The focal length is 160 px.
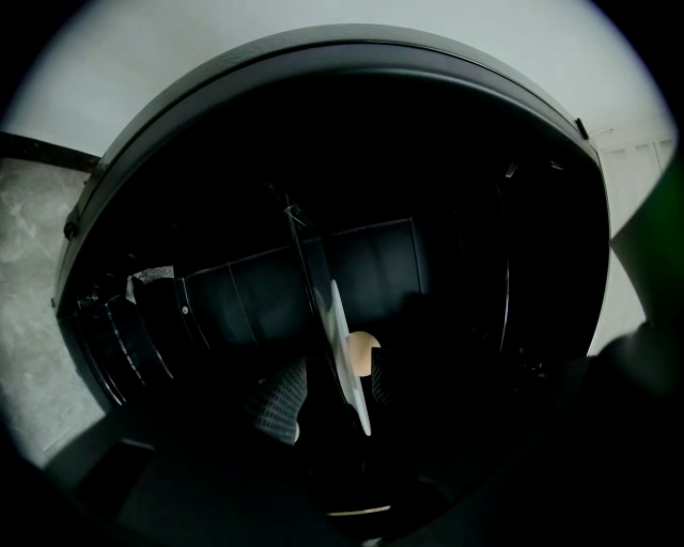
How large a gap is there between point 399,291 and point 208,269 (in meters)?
0.476

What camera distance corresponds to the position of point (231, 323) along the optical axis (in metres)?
0.365

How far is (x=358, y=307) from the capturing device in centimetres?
37.6

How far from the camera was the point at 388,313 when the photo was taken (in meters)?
0.381

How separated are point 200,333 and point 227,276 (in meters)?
0.220

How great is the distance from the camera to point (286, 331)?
1.214 feet

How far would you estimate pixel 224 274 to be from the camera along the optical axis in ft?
1.123

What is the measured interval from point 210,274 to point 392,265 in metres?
0.450

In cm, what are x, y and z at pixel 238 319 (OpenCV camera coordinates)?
(-26.2, 12.3, 36.3)

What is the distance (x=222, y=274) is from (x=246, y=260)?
7.8cm

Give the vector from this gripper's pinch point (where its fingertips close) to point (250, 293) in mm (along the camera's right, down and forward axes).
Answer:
(-223, -3, 242)

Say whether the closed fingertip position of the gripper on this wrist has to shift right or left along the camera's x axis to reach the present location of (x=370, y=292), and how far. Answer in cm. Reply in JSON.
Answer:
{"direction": "right", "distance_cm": 5.9}

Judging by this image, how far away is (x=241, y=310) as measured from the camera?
359 millimetres

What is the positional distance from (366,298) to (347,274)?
0.074 metres

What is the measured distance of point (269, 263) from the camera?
341 mm

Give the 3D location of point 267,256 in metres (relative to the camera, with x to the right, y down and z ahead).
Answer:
(-0.163, -0.033, 0.338)

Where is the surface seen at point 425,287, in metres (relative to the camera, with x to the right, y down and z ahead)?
(0.210, 0.040, 0.373)

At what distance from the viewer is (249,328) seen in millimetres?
367

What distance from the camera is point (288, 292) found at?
0.354 m

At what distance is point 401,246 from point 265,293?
330 mm
